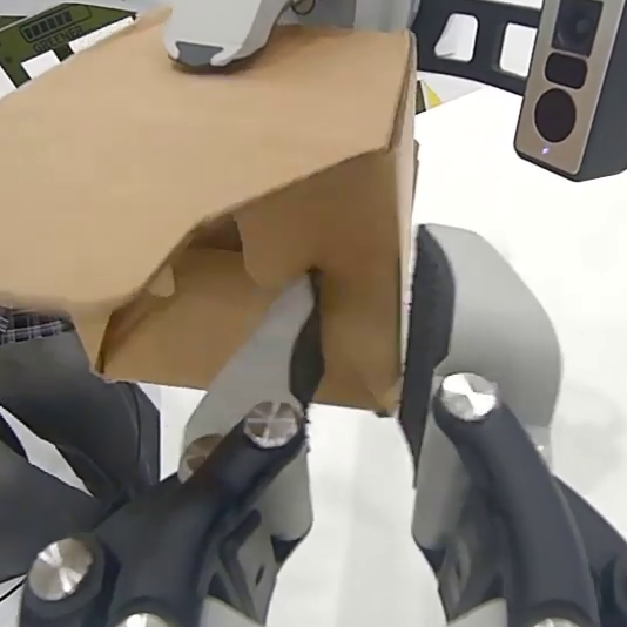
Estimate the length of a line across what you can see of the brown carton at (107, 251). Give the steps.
True size ≈ 8.7 cm
Edges: (99, 371), (123, 30)
Size in the image = √((123 - 99)² + (371 - 30)²) = 342 px
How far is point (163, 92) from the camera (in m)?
0.122
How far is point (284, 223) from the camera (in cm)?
12.3
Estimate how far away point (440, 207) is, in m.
0.561
